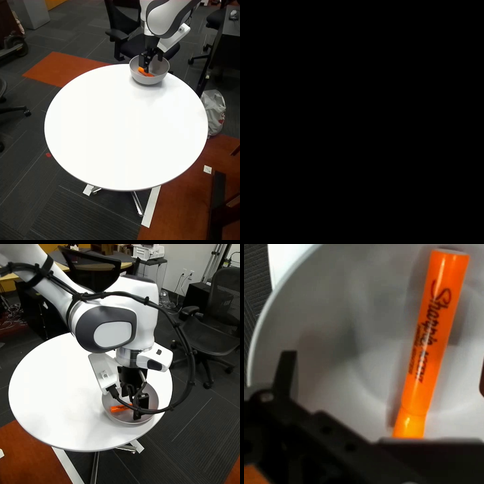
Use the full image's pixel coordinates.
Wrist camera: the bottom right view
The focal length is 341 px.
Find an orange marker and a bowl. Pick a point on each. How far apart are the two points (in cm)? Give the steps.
Orange marker: at (433, 333), depth ~ 18.6 cm
Bowl: at (321, 292), depth ~ 17.3 cm
Difference across the image ~ 6.4 cm
Depth difference = 18.6 - 17.3 = 1.3 cm
Distance = sqrt(difference across the image**2 + depth difference**2) = sqrt(6.4**2 + 1.3**2) = 6.5 cm
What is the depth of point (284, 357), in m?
0.146
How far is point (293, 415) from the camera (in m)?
0.100
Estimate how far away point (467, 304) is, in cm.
19.6
